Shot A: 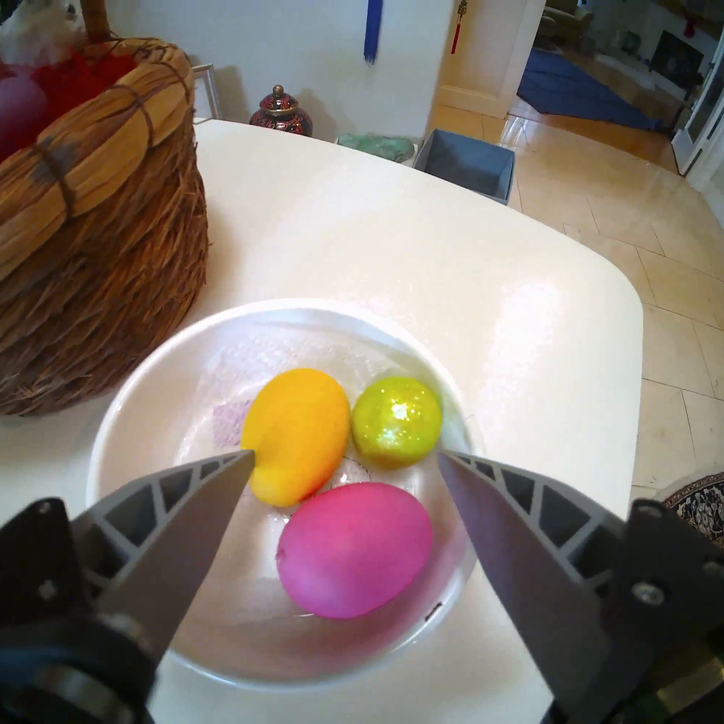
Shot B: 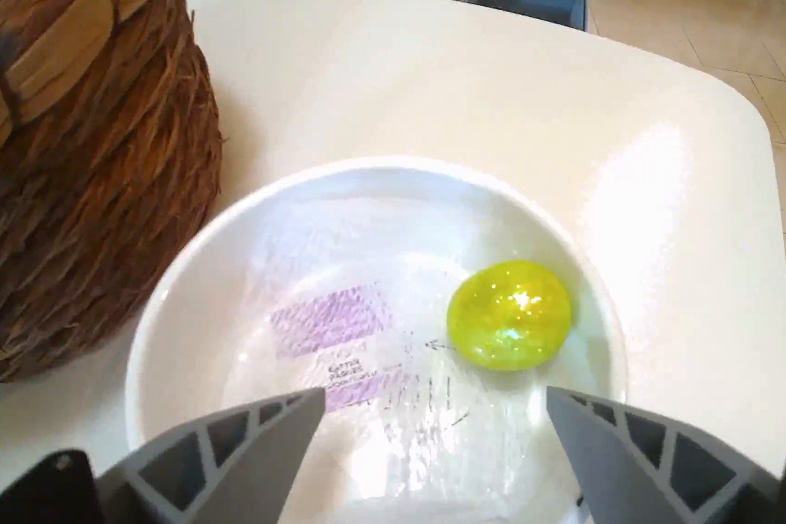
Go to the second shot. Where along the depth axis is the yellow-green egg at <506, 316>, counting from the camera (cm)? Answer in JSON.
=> {"result_cm": 13.2}
